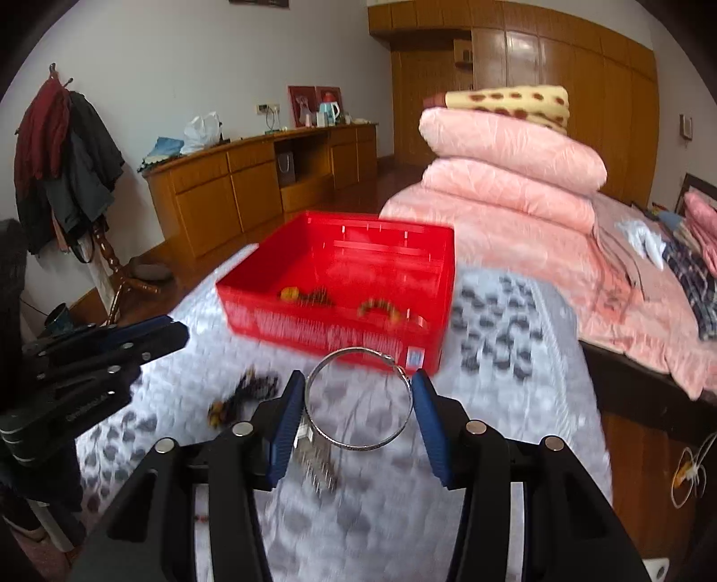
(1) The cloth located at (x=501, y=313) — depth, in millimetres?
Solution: 323 millimetres
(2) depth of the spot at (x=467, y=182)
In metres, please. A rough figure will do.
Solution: 0.80 metres
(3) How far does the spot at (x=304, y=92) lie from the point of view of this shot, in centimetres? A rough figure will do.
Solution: 205 centimetres
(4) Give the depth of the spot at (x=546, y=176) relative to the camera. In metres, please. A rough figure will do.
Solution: 0.64 metres
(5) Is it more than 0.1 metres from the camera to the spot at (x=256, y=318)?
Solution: yes
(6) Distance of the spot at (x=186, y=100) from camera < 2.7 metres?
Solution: yes
